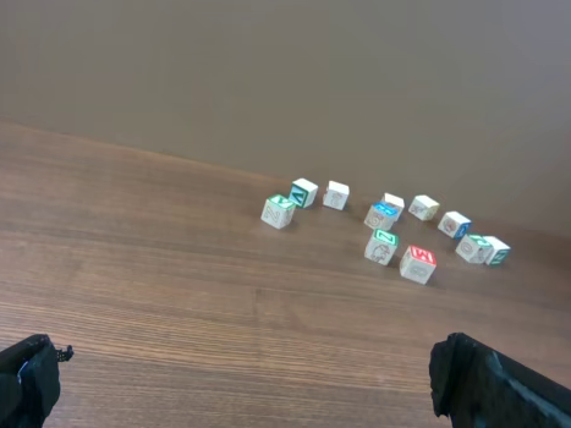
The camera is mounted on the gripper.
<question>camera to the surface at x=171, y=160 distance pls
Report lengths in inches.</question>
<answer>23.1 inches</answer>
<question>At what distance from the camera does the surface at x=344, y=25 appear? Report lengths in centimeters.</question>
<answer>54.4 centimeters</answer>
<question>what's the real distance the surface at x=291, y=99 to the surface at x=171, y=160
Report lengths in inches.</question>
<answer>7.9 inches</answer>
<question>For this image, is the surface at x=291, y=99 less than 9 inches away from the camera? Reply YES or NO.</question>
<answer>NO</answer>
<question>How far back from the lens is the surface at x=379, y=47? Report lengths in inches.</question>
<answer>22.2 inches</answer>
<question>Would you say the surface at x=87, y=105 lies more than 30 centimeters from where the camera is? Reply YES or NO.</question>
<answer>YES</answer>
